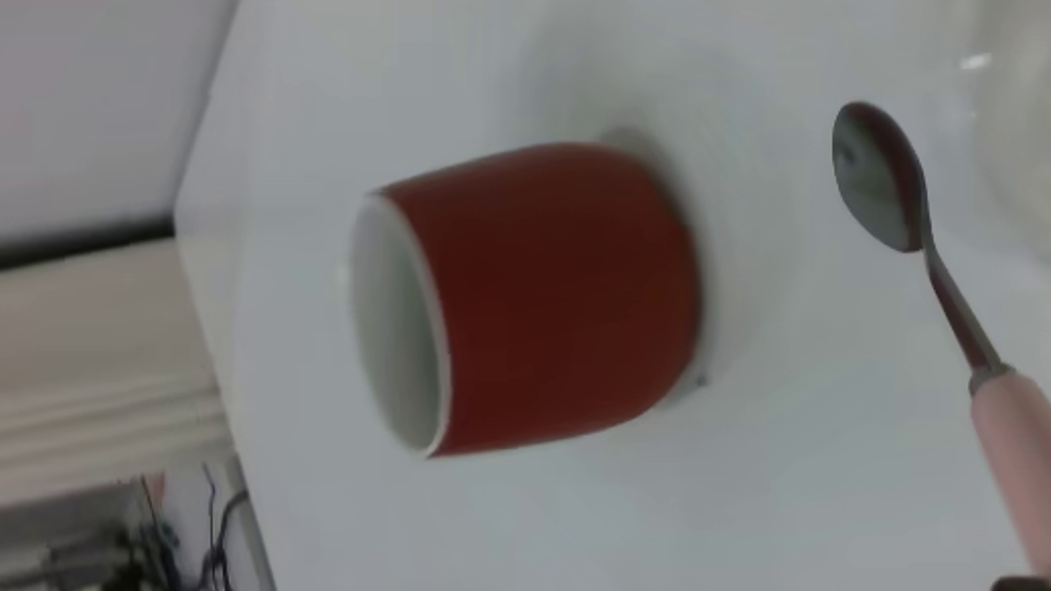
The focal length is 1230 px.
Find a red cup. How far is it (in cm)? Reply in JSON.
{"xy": [529, 290], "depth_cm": 34.2}
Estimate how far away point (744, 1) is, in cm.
33.7
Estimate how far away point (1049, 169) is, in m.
0.262
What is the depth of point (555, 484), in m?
0.497
